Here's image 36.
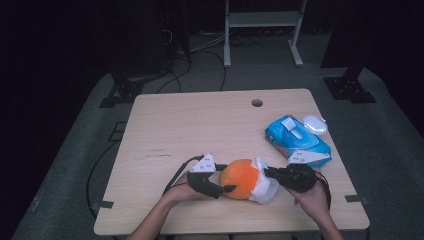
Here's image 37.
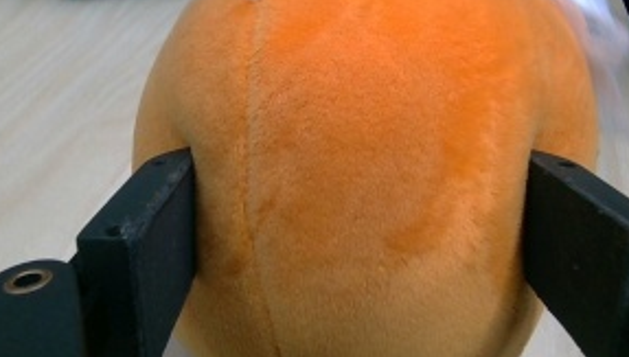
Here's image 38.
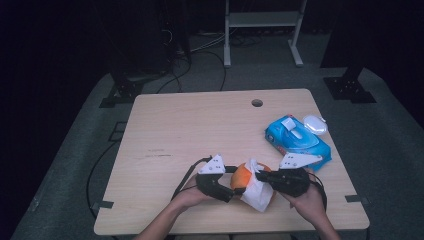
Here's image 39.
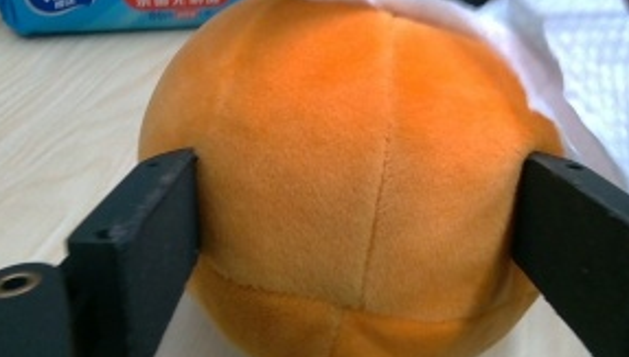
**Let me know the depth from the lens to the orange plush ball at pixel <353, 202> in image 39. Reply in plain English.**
Approximately 82 mm.

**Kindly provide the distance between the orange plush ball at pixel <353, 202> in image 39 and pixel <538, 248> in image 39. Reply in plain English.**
Roughly 36 mm.

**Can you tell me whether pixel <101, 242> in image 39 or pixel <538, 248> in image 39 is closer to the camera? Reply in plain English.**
It looks like pixel <101, 242> in image 39 is nearer.

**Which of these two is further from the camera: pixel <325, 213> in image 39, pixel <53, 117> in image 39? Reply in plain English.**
Pixel <53, 117> in image 39 is deeper.

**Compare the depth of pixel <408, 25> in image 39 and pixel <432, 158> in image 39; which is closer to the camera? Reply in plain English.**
Pixel <432, 158> in image 39 is in front.

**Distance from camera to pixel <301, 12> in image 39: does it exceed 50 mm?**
yes

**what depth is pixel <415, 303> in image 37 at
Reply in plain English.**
77 mm or so.

